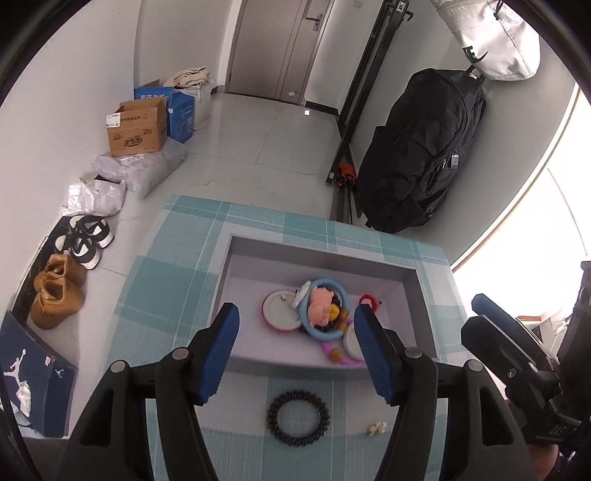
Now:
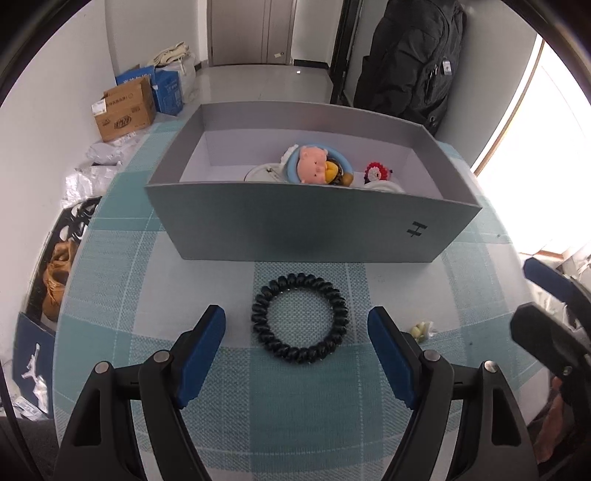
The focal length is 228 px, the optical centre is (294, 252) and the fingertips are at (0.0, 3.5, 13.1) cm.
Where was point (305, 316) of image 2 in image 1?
[301, 417]
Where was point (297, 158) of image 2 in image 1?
[308, 299]
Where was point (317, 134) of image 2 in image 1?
[326, 271]
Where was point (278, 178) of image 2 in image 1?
[291, 312]
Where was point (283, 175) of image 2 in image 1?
[295, 312]
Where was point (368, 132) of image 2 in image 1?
[369, 270]
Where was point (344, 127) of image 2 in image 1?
[350, 266]
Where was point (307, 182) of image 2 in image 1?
[314, 324]
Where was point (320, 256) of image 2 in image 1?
[316, 373]
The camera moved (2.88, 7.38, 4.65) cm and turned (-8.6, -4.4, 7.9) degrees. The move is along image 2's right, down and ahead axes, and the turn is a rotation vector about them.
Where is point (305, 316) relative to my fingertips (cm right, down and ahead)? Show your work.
In image 1: (301, 417)
Lens distortion: too large to triangulate
Estimated depth ≈ 12.3 cm
Right of the camera = (x - centre x) · depth / focal length = (305 - 294) · 12.3 / 228 = 0.6 cm
Down from the camera = (y - centre y) · depth / focal length = (316 - 252) · 12.3 / 228 = 3.5 cm
From the fingertips = (right, down, depth) - fingertips = (0.6, 3.5, 12.3) - (0.0, 3.5, 13.1) = (0.6, 0.0, -0.8) cm
Would the fingertips close on that exact spot? yes
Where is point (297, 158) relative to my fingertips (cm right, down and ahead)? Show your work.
In image 1: (308, 299)
Lens distortion: small
With the camera's turn undone = (308, 299) rotated by (8.6, 4.4, -7.9) degrees = (329, 261)
Parallax in y = 261 - 158 = 103 px
Pixels from centre = 261 - 252 = 9 px
Depth = (focal length · move down - pixels from centre · move ahead) / parallax = (228 · 7.38 - 9 · 4.65) / 103 = (1682.64 - 41.85) / 103 = 1640.79 / 103 = 15.9 cm
Right of the camera ≈ 0.2 cm
Down from the camera ≈ -7.0 cm
From the fingertips = (right, down, depth) - fingertips = (0.2, -7.0, 15.9) - (0.0, 3.5, 13.1) = (0.2, -10.5, 2.8) cm
Would the fingertips close on that exact spot? no
